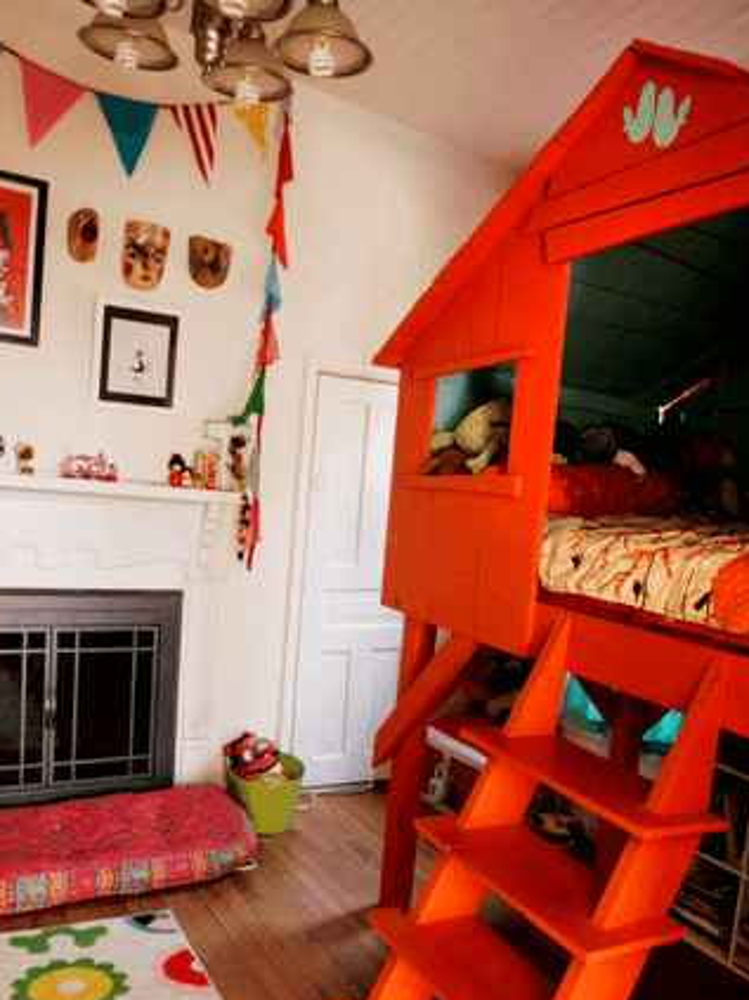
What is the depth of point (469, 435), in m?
2.521
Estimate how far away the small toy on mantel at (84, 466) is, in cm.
318.8
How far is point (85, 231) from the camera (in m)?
3.123
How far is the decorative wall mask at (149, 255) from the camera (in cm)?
324.4
